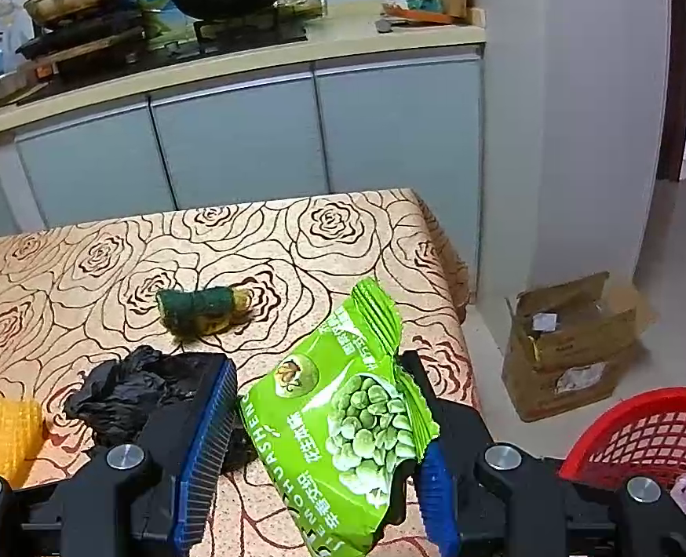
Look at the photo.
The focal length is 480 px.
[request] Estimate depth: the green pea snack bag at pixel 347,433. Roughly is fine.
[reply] 10 cm
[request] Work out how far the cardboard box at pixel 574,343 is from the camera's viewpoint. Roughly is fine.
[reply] 92 cm
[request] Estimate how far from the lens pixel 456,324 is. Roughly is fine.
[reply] 35 cm
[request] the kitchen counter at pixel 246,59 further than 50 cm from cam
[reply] yes
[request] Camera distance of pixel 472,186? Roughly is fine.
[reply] 116 cm
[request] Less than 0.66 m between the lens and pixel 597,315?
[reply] no
